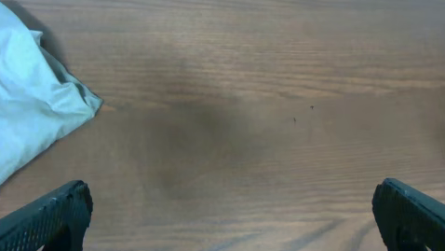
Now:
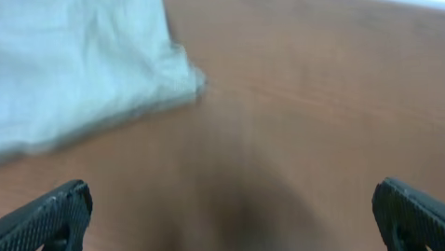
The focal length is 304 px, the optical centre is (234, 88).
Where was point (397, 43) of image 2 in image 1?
[262, 16]
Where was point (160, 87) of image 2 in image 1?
[62, 126]
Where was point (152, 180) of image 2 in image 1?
hidden
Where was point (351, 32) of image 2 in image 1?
[223, 13]
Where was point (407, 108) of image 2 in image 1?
[265, 82]
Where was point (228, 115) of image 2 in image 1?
[126, 127]
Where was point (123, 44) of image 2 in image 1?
[16, 99]
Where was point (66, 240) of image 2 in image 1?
on the gripper
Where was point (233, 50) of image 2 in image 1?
[121, 61]
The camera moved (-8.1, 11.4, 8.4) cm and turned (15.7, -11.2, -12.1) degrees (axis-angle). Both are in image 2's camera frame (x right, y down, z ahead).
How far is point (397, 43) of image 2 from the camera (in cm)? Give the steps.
Same point in image 1: (262, 16)
Lens distortion: small
Without the rotation = (262, 16) rotated by (-15.7, 11.2, 12.1) degrees = (328, 113)
Disparity in y = 113 − 43 = 70 px
Pixels from centre = 113 − 88 = 25 px
Depth = (focal length × move down − pixels from centre × move ahead) / disparity = (304 × 11.4 − 25 × 8.4) / 70 = (3465.6 − 210) / 70 = 3255.6 / 70 = 46.5 cm
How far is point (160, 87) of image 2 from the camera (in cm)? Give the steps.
Same point in image 1: (62, 126)
Lens distortion: small
Without the rotation = (62, 126) rotated by (-15.7, 11.2, 12.1) degrees = (114, 177)
Disparity in y = 177 − 87 = 90 px
Pixels from centre = 177 − 88 = 89 px
Depth = (focal length × move down − pixels from centre × move ahead) / disparity = (304 × 11.4 − 89 × 8.4) / 90 = (3465.6 − 747.6) / 90 = 2718 / 90 = 30.2 cm
